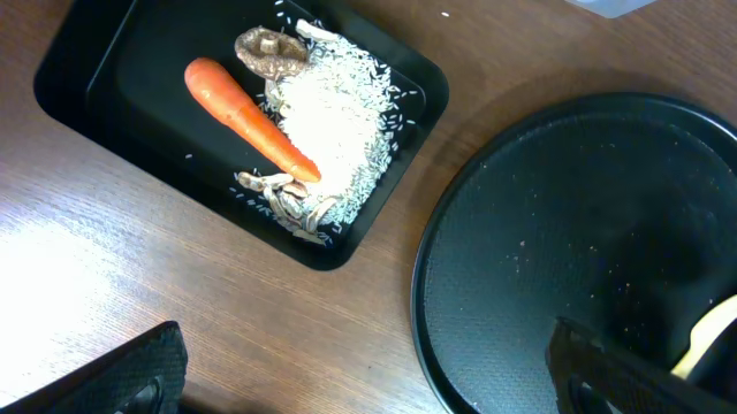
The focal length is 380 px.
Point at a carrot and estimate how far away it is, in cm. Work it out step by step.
Location: (249, 119)
Endpoints: (190, 64), (306, 180)
Apparent span = √((306 - 190)² + (180 - 64)²) = 164 px
True span ≈ 12.6 cm
Distance = focal length · true span / apparent span = 380 · 12.6 / 164 = 29.2 cm
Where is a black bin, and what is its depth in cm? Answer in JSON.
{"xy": [69, 79], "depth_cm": 29.3}
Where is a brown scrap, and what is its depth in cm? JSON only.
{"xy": [268, 48], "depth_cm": 29.1}
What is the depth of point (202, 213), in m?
0.330
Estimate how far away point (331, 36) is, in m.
0.309
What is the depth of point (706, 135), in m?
0.339
